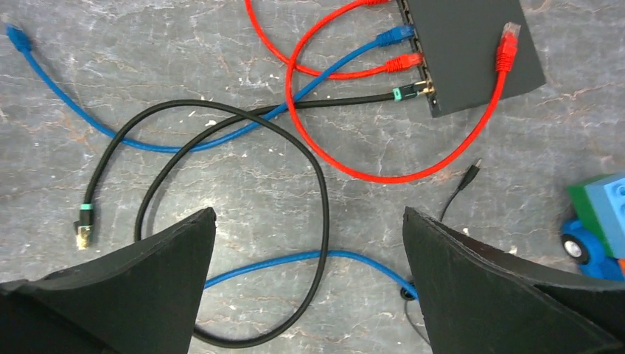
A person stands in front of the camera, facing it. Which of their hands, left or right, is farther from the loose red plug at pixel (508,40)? Right.
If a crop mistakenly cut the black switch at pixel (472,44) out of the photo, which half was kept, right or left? Left.
